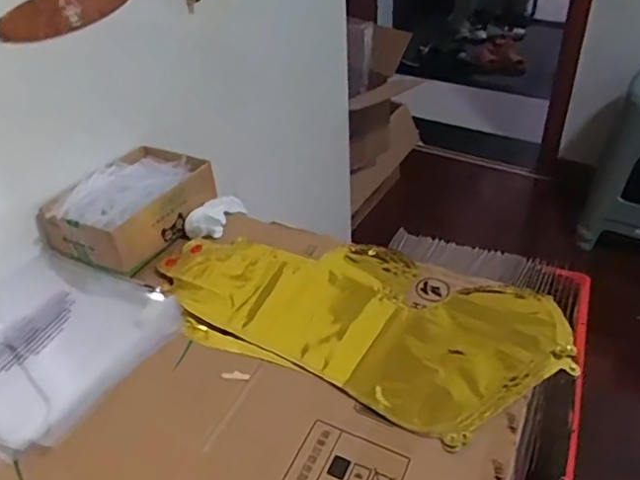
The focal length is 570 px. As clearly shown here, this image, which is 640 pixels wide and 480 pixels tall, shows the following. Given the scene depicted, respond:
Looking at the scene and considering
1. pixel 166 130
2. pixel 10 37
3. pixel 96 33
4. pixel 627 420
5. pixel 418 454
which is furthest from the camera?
pixel 627 420

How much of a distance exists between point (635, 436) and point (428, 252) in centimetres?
118.9

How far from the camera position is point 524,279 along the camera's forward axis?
1105 mm

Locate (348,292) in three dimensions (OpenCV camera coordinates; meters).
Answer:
(0.032, 0.060, 0.656)

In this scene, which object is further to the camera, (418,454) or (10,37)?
(10,37)

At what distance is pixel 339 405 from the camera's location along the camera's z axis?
1.794 feet

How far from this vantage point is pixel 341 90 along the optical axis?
1.407 metres

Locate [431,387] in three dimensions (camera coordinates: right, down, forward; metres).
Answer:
(0.107, 0.142, 0.559)

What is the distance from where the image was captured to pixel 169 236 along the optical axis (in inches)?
29.22

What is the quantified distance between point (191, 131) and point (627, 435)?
1604 mm

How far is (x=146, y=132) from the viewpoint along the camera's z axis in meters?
1.517

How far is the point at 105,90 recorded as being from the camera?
1.470 m

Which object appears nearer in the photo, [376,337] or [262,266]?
[376,337]

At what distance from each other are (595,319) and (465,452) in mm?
1839

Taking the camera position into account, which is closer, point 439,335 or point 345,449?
point 345,449

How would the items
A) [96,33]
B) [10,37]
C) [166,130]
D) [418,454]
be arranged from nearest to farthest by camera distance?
[418,454]
[10,37]
[96,33]
[166,130]

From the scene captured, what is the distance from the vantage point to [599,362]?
211.0 cm

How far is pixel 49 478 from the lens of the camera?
1.623 feet

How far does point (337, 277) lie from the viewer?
67.2 centimetres

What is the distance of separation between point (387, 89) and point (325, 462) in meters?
1.497

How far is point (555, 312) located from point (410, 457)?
0.248 meters

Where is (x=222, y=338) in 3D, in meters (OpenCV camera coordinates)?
(-0.103, 0.104, 0.616)

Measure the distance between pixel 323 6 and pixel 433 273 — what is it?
744 millimetres
